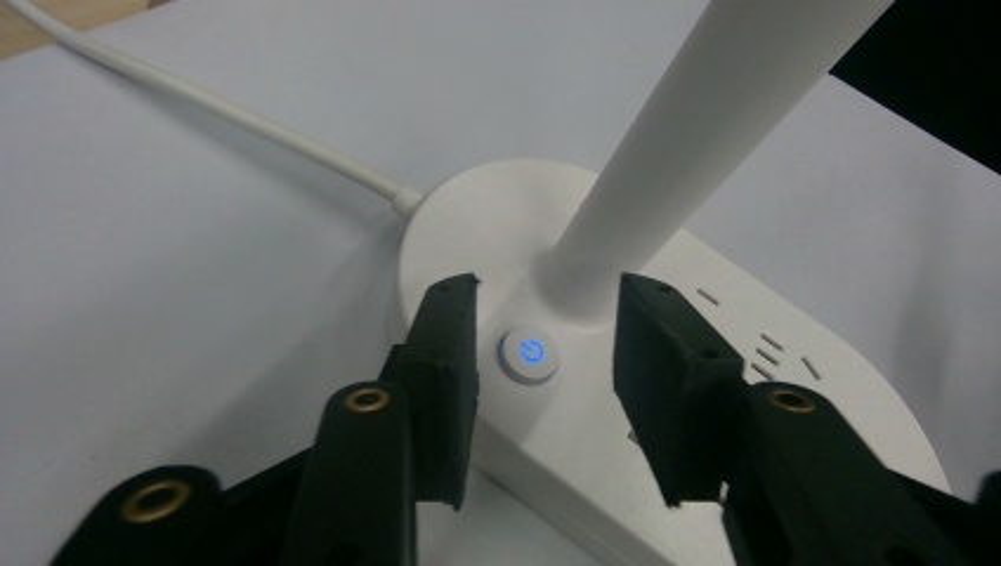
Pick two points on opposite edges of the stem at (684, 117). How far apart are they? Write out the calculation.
True size ≈ 2.1 cm
Endpoints: (654, 89), (736, 166)
Apparent size = √((736 - 654)² + (166 - 89)²) = 112 px
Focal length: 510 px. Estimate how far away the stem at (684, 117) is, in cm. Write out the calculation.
Depth = focal length · true size / apparent size = 510 · 2.1 / 112 = 9.6 cm
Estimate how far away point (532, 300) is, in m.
0.14
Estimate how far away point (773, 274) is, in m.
0.22
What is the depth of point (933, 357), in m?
0.22
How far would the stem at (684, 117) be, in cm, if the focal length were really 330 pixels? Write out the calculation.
Depth = focal length · true size / apparent size = 330 · 2.1 / 112 = 6.2 cm
